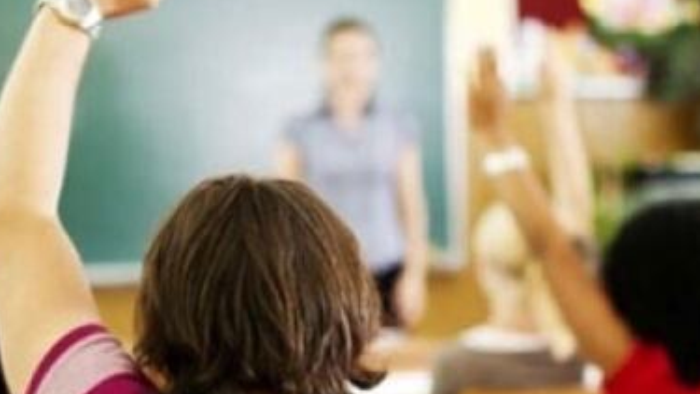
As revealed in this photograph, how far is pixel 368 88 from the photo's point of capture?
8194mm

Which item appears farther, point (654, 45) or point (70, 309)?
point (654, 45)

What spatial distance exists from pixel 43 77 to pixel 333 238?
0.32 m

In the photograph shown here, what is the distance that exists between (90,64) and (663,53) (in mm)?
2584

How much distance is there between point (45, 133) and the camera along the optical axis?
1924 mm

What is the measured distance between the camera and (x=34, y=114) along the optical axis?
1929mm

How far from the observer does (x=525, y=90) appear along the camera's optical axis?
910cm

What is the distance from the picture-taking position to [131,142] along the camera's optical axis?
835 cm

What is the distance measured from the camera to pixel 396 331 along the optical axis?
773 cm

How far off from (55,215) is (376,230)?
647 centimetres

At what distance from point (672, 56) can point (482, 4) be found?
882 mm

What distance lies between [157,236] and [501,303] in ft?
10.6

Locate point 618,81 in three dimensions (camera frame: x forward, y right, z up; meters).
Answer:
(9.29, 1.20, 0.52)

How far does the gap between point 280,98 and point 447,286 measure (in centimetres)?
113

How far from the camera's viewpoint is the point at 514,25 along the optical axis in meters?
9.03

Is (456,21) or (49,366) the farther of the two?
(456,21)

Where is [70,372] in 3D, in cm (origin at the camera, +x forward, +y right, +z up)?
(180, -24, -15)

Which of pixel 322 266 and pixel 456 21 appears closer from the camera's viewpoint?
pixel 322 266

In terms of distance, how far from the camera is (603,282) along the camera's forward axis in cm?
374

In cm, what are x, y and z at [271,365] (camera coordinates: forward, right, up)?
(179, -7, -14)

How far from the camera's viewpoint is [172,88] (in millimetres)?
8379
